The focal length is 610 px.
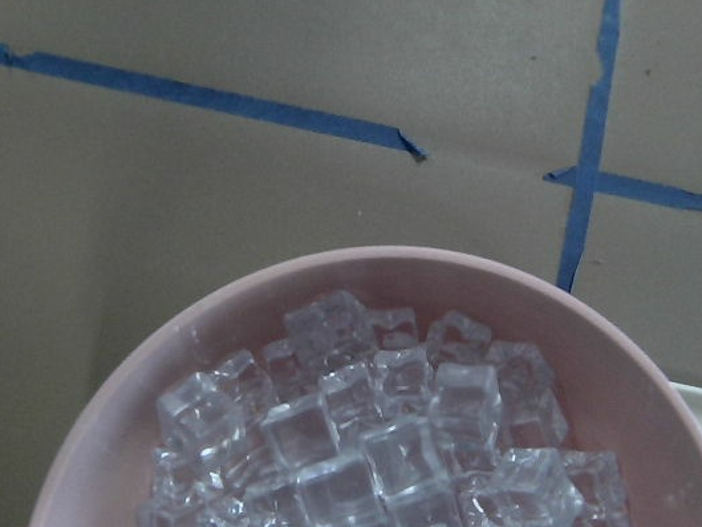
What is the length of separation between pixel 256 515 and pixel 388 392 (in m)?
0.065

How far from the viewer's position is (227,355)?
23.0 centimetres

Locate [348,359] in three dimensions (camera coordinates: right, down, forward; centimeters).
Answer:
(-0.1, 3.6, 23.0)

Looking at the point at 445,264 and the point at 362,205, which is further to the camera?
the point at 362,205

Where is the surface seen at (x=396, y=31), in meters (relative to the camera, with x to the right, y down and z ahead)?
(0.022, -0.112, 0.300)

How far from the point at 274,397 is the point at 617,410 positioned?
12.7 centimetres

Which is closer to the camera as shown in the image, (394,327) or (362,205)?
(394,327)

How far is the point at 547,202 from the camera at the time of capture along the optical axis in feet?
0.957

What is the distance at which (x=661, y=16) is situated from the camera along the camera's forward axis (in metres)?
0.307

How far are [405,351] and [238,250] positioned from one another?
9.8 centimetres

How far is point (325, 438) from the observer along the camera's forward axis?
0.733 feet

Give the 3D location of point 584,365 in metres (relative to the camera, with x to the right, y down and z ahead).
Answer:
(0.086, 0.038, 0.224)

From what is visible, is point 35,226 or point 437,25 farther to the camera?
point 437,25

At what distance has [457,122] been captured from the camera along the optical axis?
29.5 centimetres

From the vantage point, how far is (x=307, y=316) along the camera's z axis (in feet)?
0.759

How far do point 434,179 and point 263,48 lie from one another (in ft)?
0.338

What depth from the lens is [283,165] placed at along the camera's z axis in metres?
0.289

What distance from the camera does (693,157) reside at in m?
0.299

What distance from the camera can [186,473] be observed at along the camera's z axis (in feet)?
0.731

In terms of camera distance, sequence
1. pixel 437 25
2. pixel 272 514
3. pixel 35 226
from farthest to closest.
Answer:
pixel 437 25
pixel 35 226
pixel 272 514

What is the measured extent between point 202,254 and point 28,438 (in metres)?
0.111

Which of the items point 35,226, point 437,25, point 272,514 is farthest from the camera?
point 437,25

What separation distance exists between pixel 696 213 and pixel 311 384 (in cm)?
20.4
